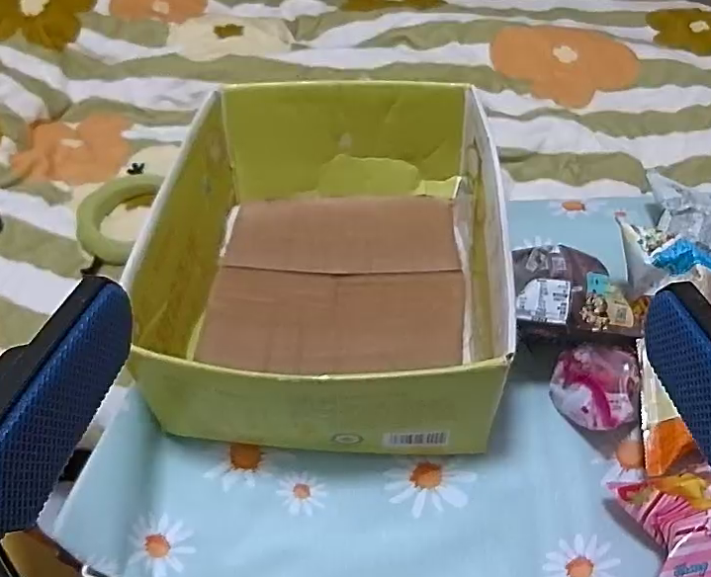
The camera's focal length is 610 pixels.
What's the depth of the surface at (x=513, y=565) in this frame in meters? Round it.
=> 0.37 m
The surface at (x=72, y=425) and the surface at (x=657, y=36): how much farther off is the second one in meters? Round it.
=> 1.05 m
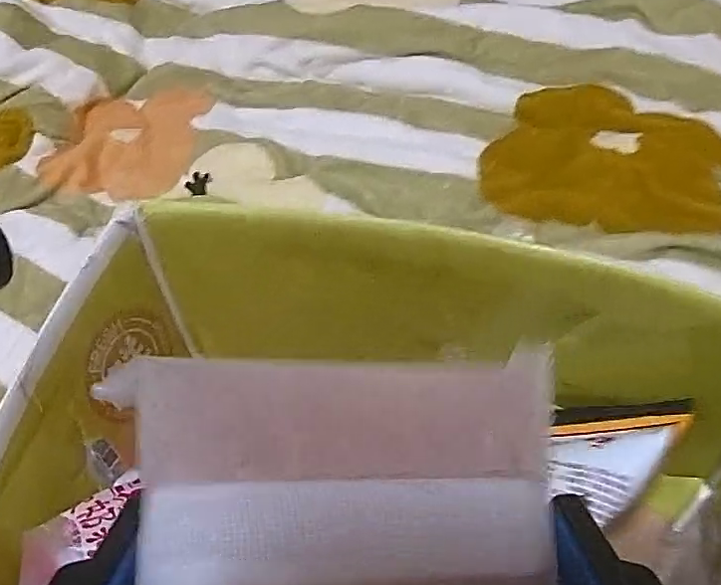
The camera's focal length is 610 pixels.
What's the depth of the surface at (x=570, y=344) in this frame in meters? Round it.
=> 0.19 m
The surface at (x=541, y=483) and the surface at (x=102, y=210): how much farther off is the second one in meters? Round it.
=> 0.59 m
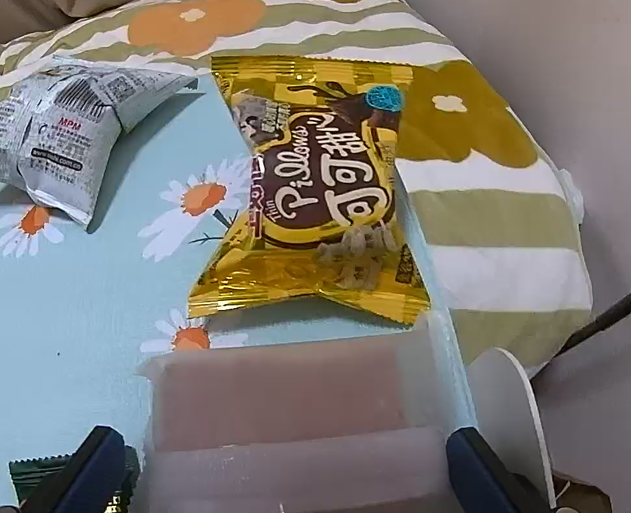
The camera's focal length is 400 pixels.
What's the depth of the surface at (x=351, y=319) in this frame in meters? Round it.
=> 0.14 m
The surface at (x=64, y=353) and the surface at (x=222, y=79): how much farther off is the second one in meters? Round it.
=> 0.02 m
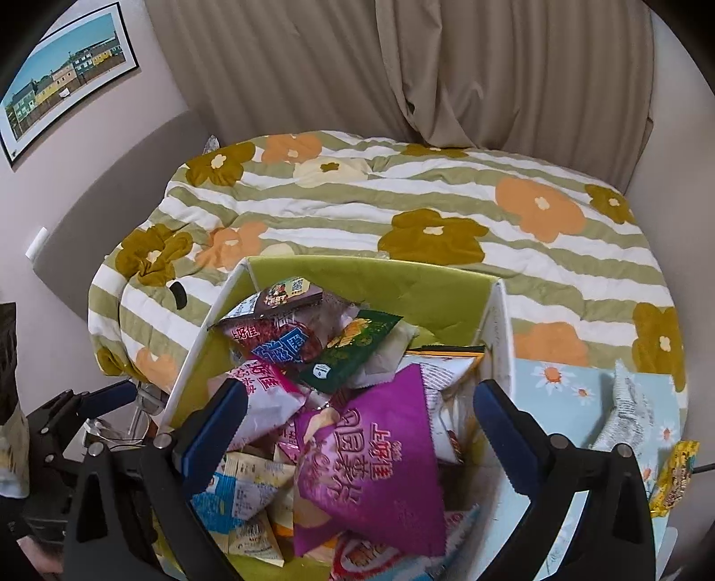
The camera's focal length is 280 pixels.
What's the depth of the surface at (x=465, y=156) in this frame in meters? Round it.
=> 0.84 m
